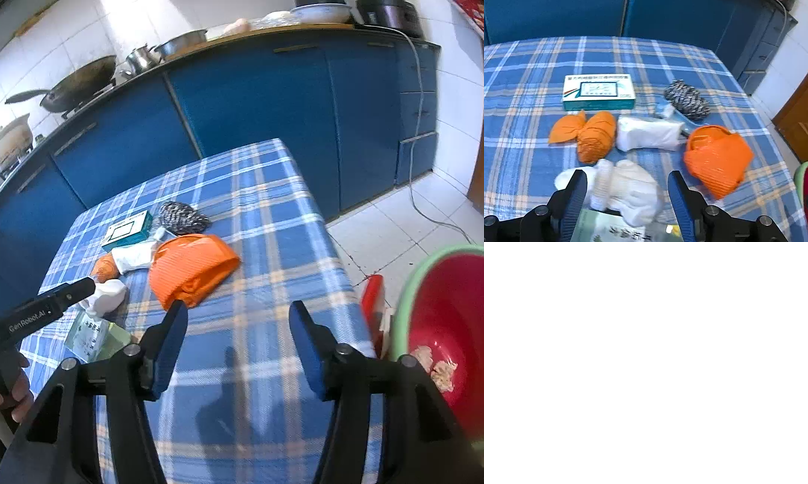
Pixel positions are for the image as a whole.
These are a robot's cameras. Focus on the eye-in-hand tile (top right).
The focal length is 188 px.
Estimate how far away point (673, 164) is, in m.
0.201
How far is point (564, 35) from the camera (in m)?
0.440
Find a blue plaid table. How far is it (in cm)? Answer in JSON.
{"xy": [491, 106], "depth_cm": 21.2}
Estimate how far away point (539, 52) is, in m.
0.303
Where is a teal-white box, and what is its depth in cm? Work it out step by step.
Pixel: (599, 93)
Edge pixels: (562, 93), (634, 91)
Size in pixels = sqrt((634 - 562)^2 + (93 - 91)^2) = 72 px
True size ≈ 9.1 cm
Depth = focal length * true size / size in pixels = 188 * 9.1 / 72 = 23.8 cm
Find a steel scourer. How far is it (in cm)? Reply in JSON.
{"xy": [686, 99], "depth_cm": 22.4}
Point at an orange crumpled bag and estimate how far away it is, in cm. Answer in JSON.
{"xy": [716, 158], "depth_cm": 17.7}
